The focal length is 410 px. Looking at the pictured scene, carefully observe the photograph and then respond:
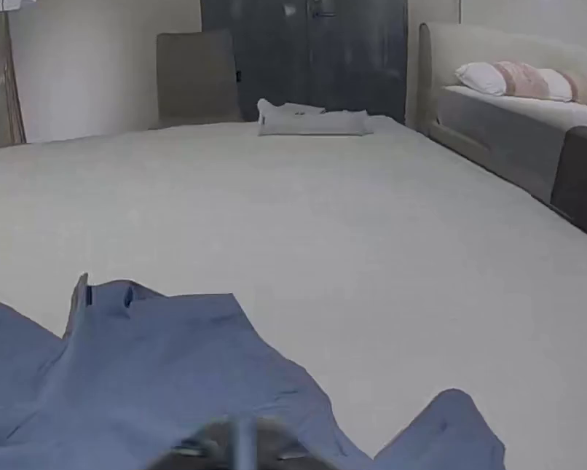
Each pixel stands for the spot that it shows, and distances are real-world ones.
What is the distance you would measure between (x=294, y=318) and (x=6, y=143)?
8.977 ft

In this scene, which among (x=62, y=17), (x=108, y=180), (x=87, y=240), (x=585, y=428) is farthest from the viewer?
(x=62, y=17)

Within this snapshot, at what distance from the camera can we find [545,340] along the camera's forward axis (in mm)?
347

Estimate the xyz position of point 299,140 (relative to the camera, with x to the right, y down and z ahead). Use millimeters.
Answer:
(18, -239, 1032)

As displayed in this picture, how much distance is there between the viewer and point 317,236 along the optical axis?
543mm

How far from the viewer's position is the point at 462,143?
242.6 cm

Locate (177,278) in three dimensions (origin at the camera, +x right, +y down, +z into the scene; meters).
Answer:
(-0.128, 0.048, 0.442)

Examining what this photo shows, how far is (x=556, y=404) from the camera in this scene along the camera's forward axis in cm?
27.7

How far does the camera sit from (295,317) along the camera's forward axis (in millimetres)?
386

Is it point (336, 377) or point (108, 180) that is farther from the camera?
point (108, 180)

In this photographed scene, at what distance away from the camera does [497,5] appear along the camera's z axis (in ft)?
8.750

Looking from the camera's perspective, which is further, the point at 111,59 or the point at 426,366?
the point at 111,59

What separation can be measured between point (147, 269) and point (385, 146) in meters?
0.710

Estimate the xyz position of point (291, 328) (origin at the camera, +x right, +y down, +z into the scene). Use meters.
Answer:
(-0.001, 0.085, 0.372)

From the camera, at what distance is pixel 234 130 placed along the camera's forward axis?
1147mm

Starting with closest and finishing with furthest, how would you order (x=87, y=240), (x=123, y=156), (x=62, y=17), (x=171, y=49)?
(x=87, y=240) < (x=123, y=156) < (x=171, y=49) < (x=62, y=17)

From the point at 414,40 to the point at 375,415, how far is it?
3.016 meters

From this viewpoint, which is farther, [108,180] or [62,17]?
[62,17]

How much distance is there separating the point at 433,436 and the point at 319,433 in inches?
3.02

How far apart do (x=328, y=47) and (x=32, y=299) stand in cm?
273.2

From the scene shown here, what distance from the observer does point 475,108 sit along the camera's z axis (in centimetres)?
226.4

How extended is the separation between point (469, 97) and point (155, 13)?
206.0 centimetres

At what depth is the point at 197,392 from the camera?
0.953 feet
